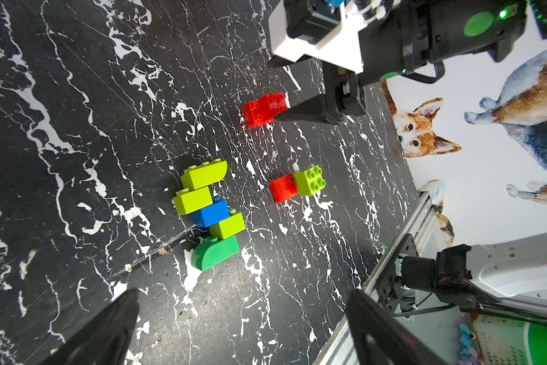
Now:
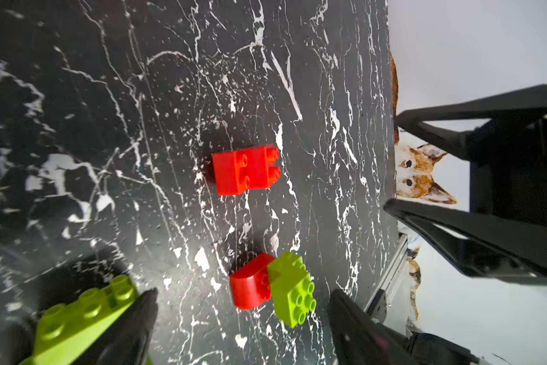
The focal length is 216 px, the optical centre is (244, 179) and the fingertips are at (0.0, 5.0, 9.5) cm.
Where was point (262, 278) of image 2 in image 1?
[289, 178]
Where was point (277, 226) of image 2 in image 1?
[296, 157]
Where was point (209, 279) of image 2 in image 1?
[256, 180]
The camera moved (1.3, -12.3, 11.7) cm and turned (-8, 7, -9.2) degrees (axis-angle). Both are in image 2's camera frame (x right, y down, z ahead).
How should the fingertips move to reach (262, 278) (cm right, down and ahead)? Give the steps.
Same point in image 1: (289, 178)
Lens distortion: small
With the camera's turn undone = (289, 178) rotated by (8, -7, 9.2) degrees = (264, 153)
Shift in y = 153 − 278 = -125 px
Pixels from centre = 153 − 179 = -26 px
Depth = (focal length × move down − pixels from centre × move ahead) / shift = (216 × (-12.3) − (-26) × 11.7) / (-125) = (-2656.8 − (-304.2)) / (-125) = -2352.6 / (-125) = 18.8 cm
Right of the camera ≈ 1.6 cm
Down from the camera ≈ 8.1 cm
From the fingertips = (right, down, depth) − fingertips = (1.6, 8.1, 18.8) − (0.0, 5.0, 9.5) = (1.6, 3.1, 9.3) cm
If I closed now, would that point be between the fingertips? no
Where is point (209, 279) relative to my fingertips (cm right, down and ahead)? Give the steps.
Same point in image 1: (256, 180)
Lens distortion: small
With the camera's turn undone = (256, 180) rotated by (8, -7, 9.2) degrees = (232, 150)
Shift in y = 150 − 279 = -129 px
Pixels from centre = 150 − 179 = -29 px
Depth = (focal length × move down − pixels from centre × move ahead) / shift = (216 × (-12.3) − (-29) × 11.7) / (-129) = (-2656.8 − (-339.3)) / (-129) = -2317.5 / (-129) = 18.0 cm
Right of the camera ≈ -2.8 cm
Down from the camera ≈ 7.8 cm
From the fingertips = (right, down, depth) − fingertips = (-2.8, 7.8, 18.0) − (0.0, 5.0, 9.5) = (-2.8, 2.8, 8.5) cm
If I closed now, would that point be between the fingertips? no
